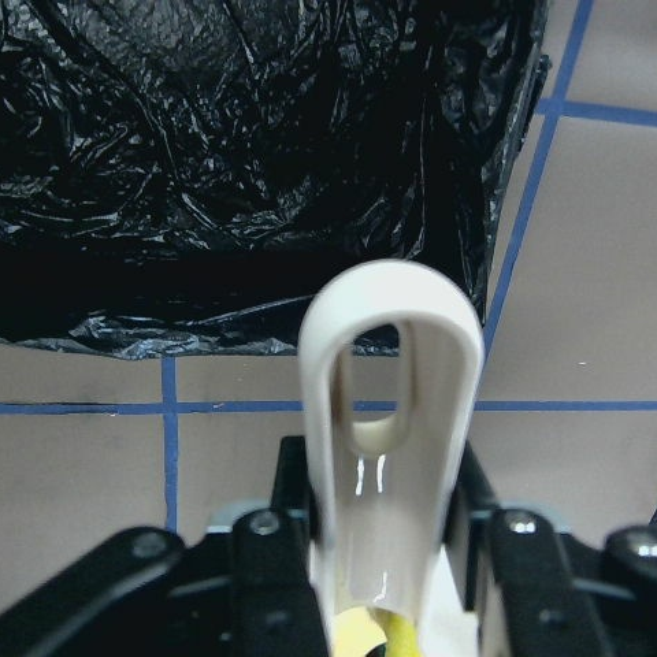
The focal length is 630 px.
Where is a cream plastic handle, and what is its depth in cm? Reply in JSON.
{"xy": [382, 475], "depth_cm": 15.7}
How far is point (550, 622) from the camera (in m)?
0.081
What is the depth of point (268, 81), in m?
0.366
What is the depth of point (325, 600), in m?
0.151
